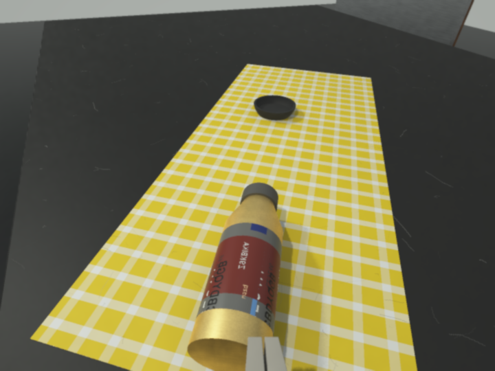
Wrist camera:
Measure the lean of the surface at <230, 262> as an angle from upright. 69°
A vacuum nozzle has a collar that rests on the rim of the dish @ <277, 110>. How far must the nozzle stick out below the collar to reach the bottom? 10 millimetres
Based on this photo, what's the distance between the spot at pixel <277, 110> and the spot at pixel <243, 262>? 290 millimetres
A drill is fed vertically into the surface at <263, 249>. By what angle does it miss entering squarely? 28°
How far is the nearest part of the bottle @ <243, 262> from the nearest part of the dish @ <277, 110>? 173 millimetres
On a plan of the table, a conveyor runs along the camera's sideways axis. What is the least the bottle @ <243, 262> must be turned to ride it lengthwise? 81°
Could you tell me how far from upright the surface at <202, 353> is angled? 0°
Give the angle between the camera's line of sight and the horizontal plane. 40°
